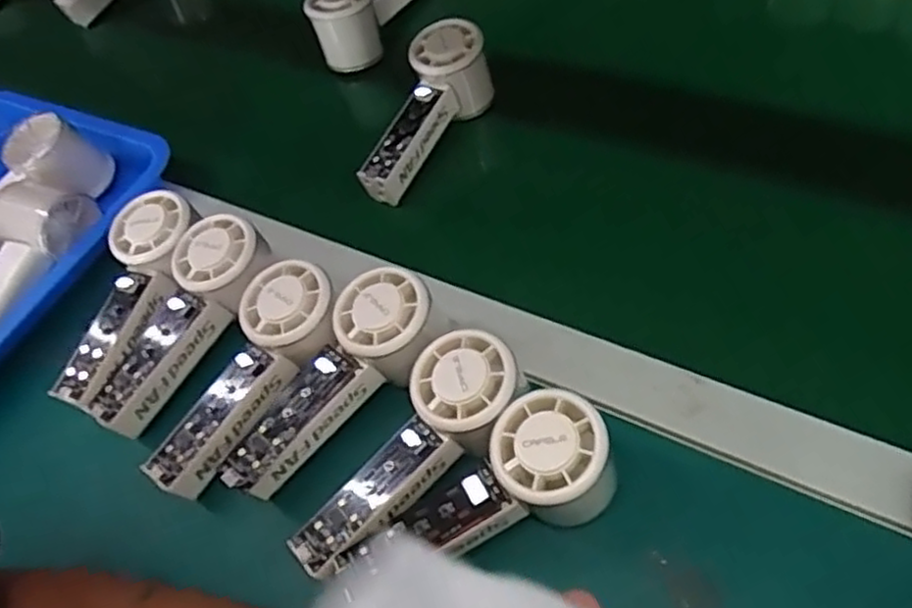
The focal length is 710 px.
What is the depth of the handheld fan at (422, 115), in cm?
54.9
